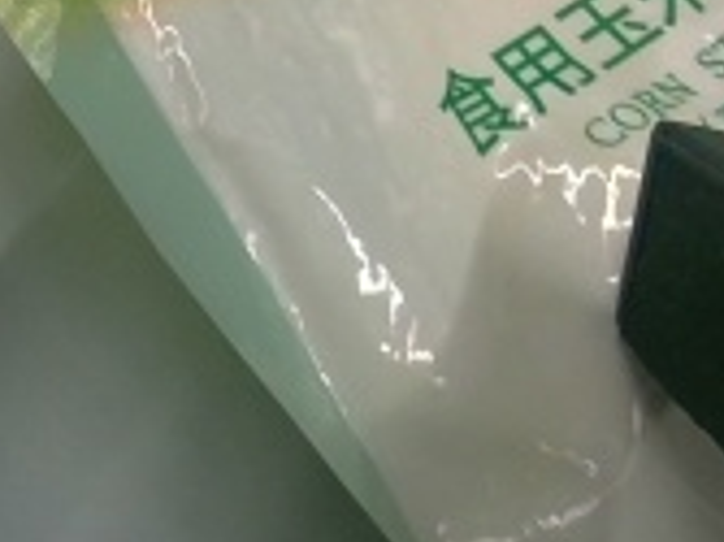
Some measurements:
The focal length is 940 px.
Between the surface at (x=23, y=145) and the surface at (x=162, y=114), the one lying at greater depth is the surface at (x=23, y=145).
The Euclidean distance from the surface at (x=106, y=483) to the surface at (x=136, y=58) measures 4.8 cm.
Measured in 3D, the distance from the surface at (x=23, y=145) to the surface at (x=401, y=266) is 5.3 cm.
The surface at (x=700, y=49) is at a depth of 12.0 cm.
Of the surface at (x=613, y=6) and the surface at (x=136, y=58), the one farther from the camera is the surface at (x=613, y=6).
